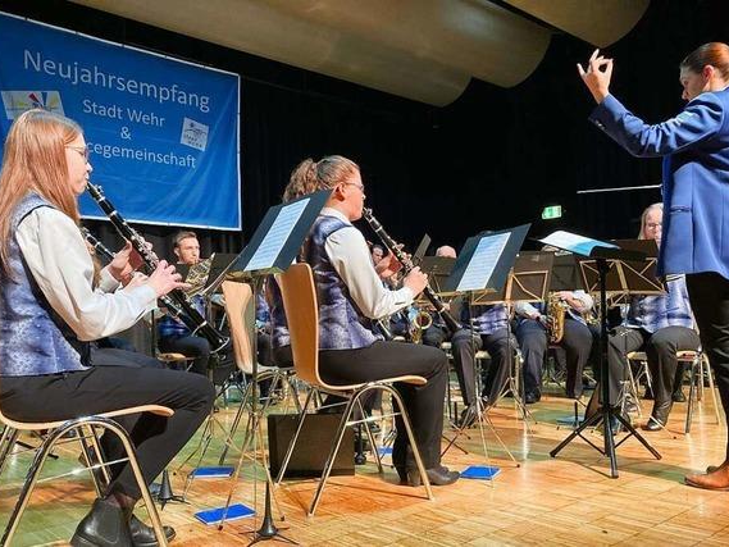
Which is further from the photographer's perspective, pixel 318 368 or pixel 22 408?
pixel 318 368

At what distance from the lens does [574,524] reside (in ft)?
7.71

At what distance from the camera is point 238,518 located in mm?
2561

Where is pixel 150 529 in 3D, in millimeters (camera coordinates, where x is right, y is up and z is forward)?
(-687, -823, 2275)

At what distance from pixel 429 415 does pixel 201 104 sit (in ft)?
18.1

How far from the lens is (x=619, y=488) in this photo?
111 inches

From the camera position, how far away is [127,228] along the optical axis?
2.85m

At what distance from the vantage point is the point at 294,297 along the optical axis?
8.46ft

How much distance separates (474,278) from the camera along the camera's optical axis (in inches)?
122

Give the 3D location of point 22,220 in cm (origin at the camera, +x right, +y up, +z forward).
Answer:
(-91, 14, 190)

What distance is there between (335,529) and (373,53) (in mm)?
6796

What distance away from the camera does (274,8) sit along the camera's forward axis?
23.5ft

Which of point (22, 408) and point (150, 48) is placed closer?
point (22, 408)

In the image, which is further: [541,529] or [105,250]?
[105,250]

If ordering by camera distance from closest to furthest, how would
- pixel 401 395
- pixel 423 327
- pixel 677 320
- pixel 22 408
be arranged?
pixel 22 408
pixel 401 395
pixel 677 320
pixel 423 327

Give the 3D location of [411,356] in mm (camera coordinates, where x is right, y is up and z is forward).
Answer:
(183, -322, 2729)

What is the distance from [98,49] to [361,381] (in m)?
5.35

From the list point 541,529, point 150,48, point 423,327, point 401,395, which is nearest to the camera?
point 541,529

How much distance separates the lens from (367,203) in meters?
9.81

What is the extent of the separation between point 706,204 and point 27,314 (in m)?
2.37

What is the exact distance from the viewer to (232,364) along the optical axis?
5.01m

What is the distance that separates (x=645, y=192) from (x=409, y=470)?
642 cm

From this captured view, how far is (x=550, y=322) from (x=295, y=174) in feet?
8.56
